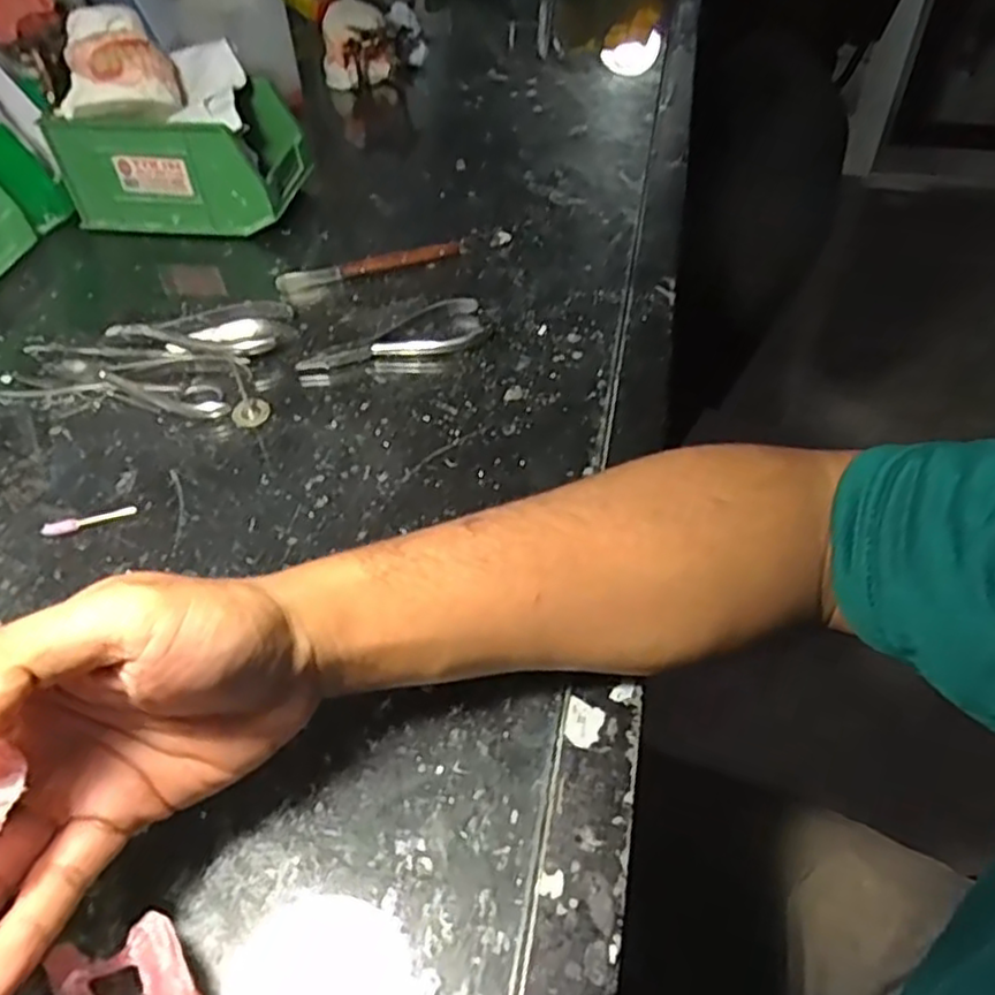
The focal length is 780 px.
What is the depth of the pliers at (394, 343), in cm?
50.8
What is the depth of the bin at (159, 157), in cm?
62.7
